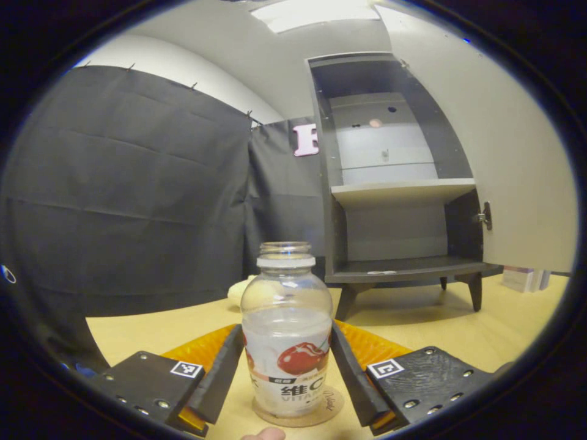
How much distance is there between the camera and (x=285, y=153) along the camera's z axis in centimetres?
133.7

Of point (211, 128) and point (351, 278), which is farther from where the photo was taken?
point (211, 128)

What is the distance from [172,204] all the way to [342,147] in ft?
2.832

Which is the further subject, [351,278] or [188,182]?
[188,182]

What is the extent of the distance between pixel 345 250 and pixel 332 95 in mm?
798

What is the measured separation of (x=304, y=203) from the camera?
3.631ft

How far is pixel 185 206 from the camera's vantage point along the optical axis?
93.3cm

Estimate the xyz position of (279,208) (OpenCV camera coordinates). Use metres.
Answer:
(-0.084, -0.076, 1.149)

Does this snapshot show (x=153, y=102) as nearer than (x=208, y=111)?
Yes

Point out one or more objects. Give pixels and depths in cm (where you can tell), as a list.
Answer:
- clear bottle (285, 293)
- grey cabinet (398, 183): 35.7 cm
- round cork coaster (298, 418)

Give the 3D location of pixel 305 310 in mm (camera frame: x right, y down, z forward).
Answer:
(8, 63, 109)

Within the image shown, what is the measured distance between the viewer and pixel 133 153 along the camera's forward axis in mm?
675

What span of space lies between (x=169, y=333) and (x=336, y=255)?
43.4cm

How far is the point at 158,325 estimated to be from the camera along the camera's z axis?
0.311 m

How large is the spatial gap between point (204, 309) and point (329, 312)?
0.518 metres

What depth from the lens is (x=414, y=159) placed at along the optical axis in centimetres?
59.2

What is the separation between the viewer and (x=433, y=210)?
0.551 metres

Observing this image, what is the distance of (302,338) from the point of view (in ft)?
0.318
